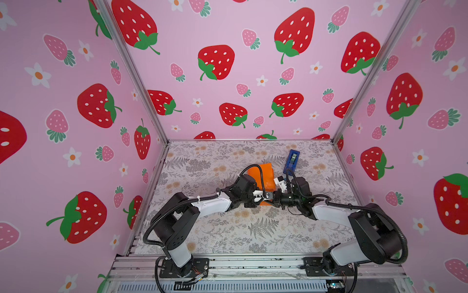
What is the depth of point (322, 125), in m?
1.192
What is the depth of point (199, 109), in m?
1.089
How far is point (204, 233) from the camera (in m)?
0.850
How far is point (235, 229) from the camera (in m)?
0.862
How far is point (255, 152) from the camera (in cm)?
117.8
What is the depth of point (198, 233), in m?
0.849
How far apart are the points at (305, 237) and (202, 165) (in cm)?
68.9
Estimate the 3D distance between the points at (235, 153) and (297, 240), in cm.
61.2
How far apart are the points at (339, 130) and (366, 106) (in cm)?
25.3
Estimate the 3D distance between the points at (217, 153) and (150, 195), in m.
0.464
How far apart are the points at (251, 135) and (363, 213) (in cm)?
85.9
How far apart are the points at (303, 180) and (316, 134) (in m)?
0.640
